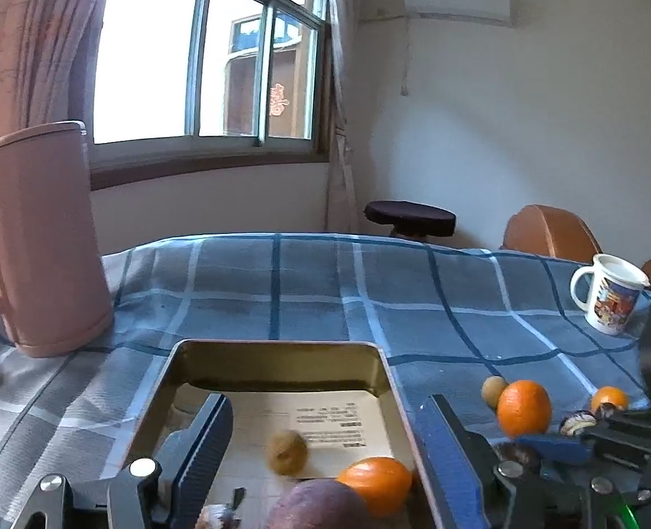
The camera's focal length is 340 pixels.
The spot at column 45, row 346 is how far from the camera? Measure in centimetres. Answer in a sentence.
The spot at column 45, row 346 appears at a camera distance of 25.1 centimetres.

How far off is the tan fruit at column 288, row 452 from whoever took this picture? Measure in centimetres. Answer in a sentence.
The camera is separated from the tan fruit at column 288, row 452 by 17.1 centimetres.

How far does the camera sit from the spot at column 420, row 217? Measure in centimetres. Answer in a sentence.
From where the picture was taken, the spot at column 420, row 217 is about 207.3 centimetres away.

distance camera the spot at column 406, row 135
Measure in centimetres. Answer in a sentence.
The camera sees the spot at column 406, row 135 at a depth of 246.2 centimetres.

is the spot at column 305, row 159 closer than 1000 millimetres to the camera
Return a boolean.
False

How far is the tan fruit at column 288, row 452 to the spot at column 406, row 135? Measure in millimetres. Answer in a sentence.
Measured point to point, the tan fruit at column 288, row 452 and the spot at column 406, row 135 are 2626 millimetres apart.

